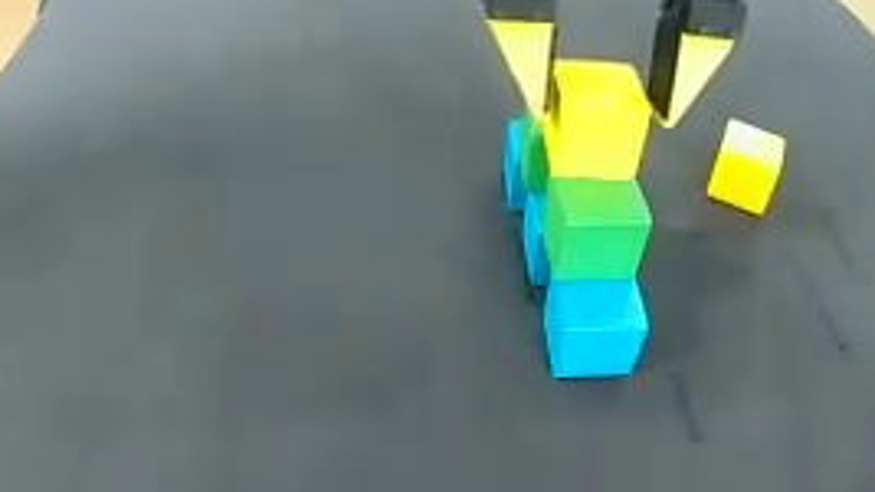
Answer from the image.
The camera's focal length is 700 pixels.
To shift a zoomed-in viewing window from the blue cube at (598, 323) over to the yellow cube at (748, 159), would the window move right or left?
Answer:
right
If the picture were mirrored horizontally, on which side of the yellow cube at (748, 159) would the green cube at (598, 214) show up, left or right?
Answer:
right
